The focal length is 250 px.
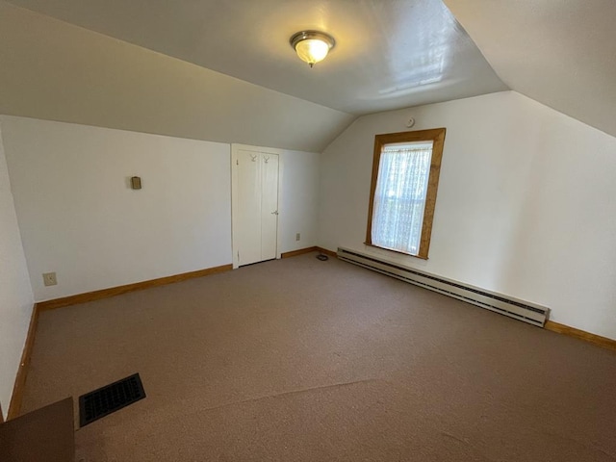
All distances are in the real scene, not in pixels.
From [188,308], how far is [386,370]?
6.66 ft

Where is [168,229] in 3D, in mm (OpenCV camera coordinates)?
(-1770, -18, 3232)

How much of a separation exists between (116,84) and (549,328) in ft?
15.5

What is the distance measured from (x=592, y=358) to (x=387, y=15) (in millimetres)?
3117

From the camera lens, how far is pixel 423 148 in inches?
130

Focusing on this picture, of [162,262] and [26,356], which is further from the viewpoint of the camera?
[162,262]

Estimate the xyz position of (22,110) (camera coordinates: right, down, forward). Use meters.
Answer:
(-2.44, -1.03, 2.17)

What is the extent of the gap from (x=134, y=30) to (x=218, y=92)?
957mm

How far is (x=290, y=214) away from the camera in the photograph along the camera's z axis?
4.49 metres

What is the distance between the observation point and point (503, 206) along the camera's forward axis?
2742 mm

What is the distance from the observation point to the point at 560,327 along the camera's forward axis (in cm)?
250

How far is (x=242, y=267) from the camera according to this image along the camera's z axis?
13.1 ft

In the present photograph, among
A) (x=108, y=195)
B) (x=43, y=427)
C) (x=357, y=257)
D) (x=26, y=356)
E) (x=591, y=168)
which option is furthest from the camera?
(x=357, y=257)

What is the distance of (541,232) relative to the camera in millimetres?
2537

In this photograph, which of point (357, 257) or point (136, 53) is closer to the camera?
point (136, 53)

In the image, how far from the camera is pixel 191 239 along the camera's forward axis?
11.3ft

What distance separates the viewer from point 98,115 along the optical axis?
2.48 m

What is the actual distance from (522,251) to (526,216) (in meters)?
0.37

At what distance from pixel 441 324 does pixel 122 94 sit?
3.78 m

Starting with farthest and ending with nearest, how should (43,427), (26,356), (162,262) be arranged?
(162,262)
(26,356)
(43,427)

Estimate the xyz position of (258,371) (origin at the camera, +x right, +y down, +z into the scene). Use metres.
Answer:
(-0.36, 1.02, 1.86)

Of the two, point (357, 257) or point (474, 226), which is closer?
point (474, 226)

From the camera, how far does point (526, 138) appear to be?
254 centimetres
